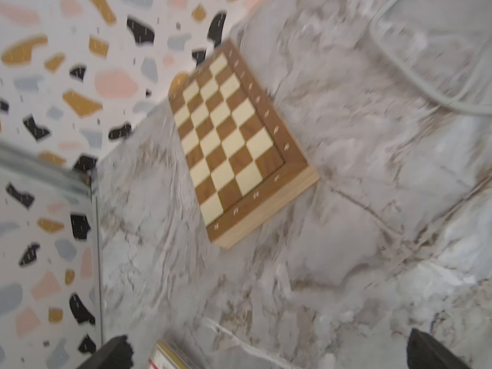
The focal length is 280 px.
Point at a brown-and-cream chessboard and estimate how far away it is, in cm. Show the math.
Position in the image: (235, 138)
Opposite edges: (189, 169), (276, 112)
Apparent size = √((276 - 189)² + (169 - 112)²) = 104 px
True size ≈ 11.2 cm
Distance = focal length × true size / apparent size = 280 × 11.2 / 104 = 30.2 cm
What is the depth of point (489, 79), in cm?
22.2
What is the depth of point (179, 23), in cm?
41.8
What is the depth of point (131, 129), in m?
0.50
